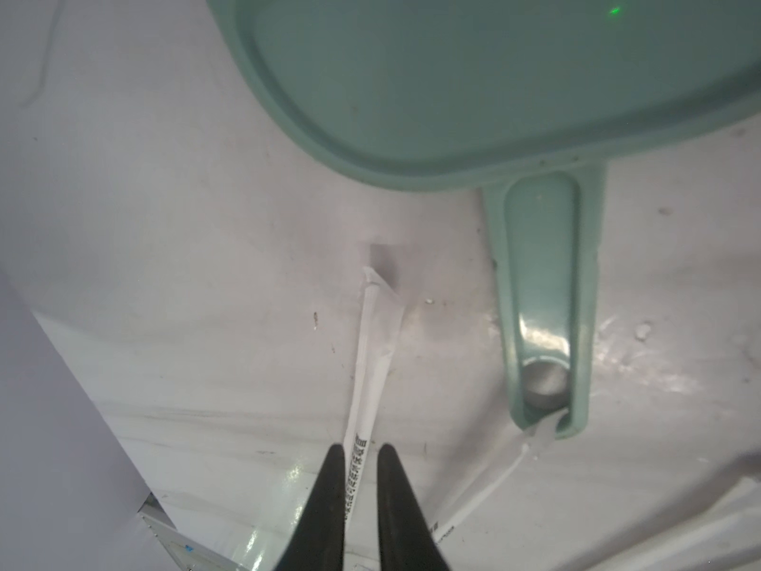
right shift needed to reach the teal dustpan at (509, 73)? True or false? True
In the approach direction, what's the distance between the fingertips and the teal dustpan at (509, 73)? Approximately 0.6 centimeters
